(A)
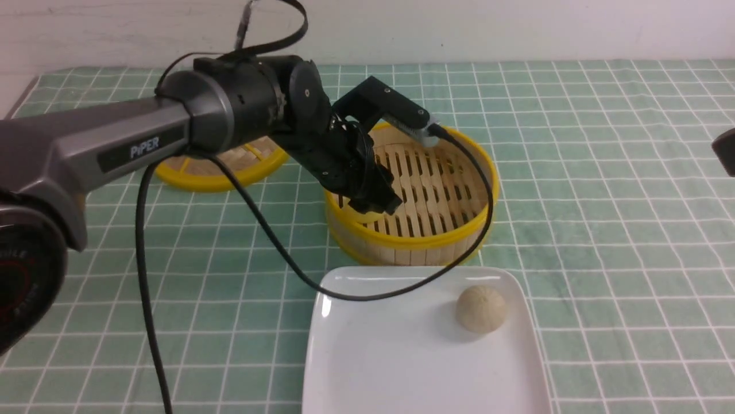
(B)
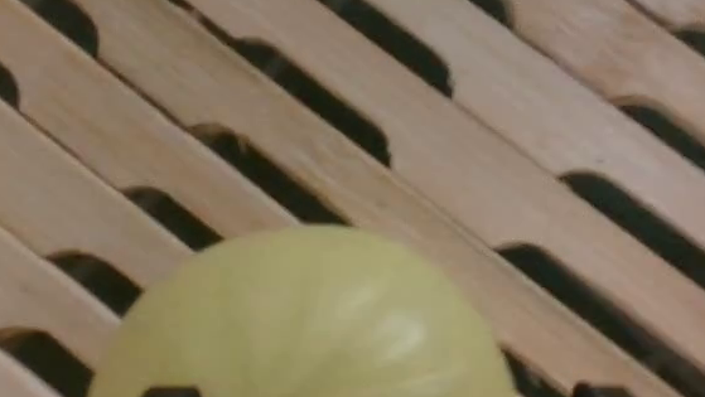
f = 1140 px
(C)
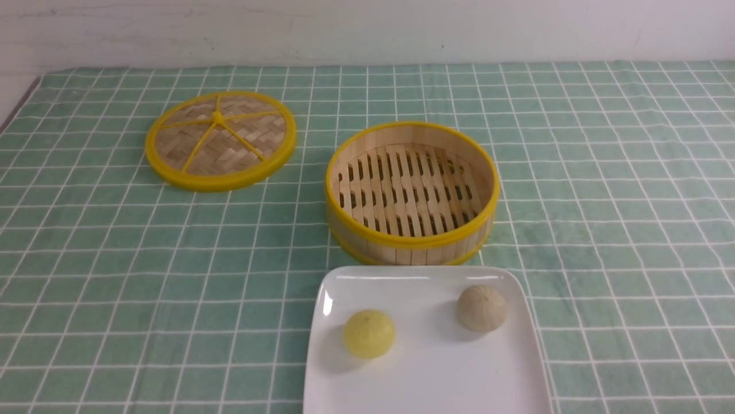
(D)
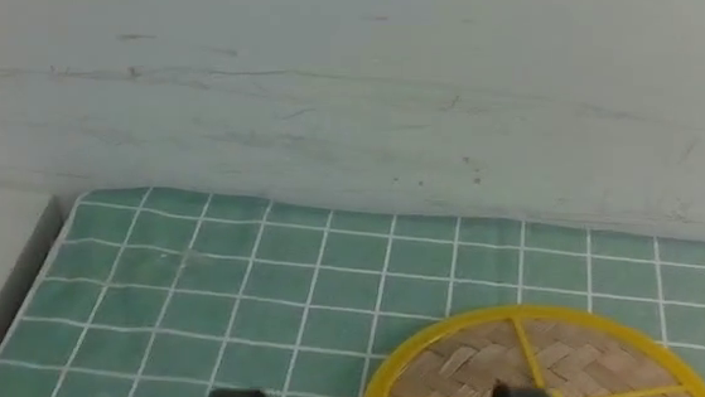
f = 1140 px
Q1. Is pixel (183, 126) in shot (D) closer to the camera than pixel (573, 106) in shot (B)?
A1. No.

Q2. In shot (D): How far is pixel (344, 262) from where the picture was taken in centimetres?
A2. Approximately 84.4 cm.

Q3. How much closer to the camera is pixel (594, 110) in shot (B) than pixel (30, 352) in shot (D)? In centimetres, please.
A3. 60.0 cm.

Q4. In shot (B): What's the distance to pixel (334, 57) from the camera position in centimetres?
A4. Approximately 17.9 cm.

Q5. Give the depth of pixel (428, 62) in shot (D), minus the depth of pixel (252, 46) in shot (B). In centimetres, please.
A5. 60.2 cm.

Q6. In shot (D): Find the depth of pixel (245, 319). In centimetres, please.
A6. Approximately 79.9 cm.

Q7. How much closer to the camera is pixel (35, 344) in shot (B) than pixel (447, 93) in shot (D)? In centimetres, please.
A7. 63.1 cm.

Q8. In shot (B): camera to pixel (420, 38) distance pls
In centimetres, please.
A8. Approximately 17.9 cm.

